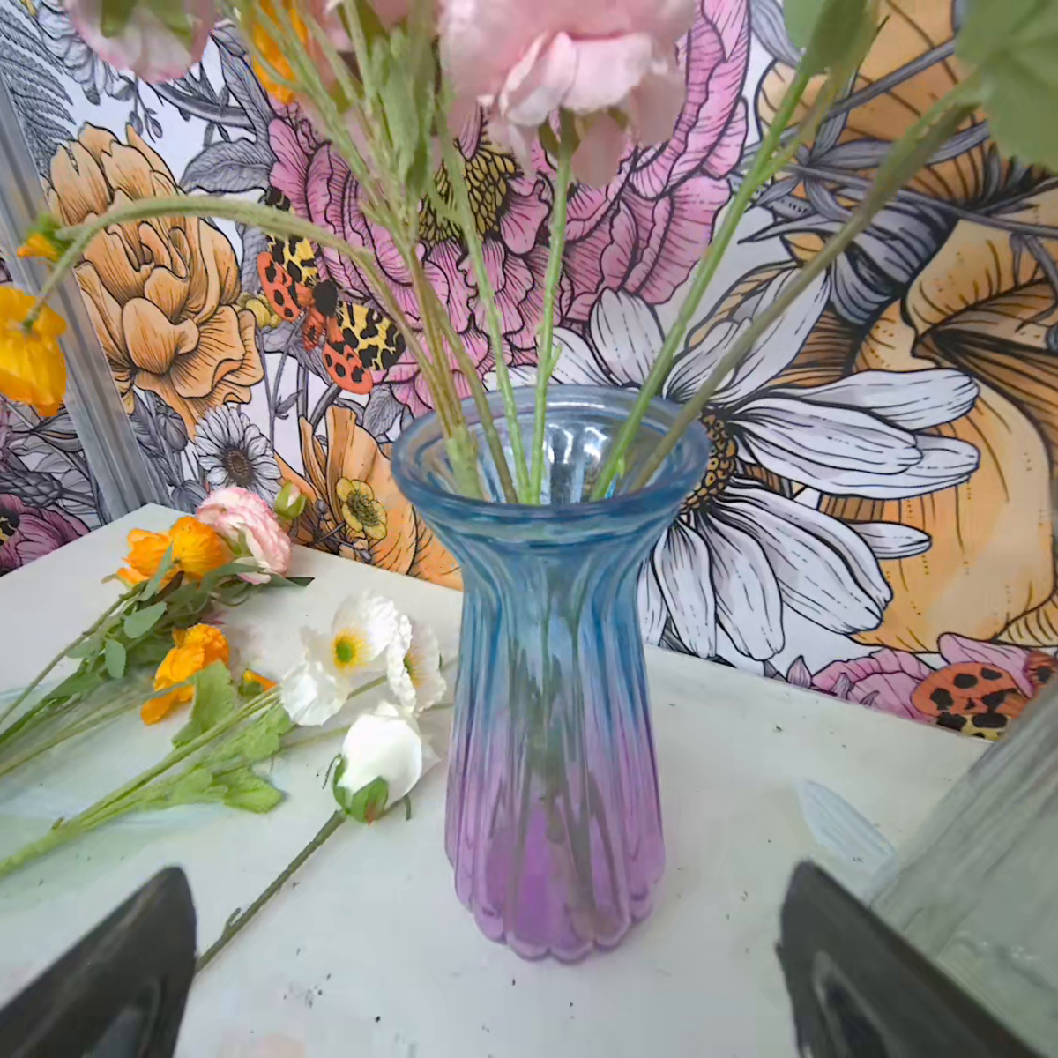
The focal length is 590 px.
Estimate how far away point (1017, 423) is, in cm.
29.8
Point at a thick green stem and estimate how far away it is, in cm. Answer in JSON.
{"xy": [565, 141], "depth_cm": 19.3}
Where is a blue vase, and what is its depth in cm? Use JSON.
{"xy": [553, 809], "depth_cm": 23.5}
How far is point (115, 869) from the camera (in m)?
0.325
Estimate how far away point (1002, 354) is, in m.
0.289
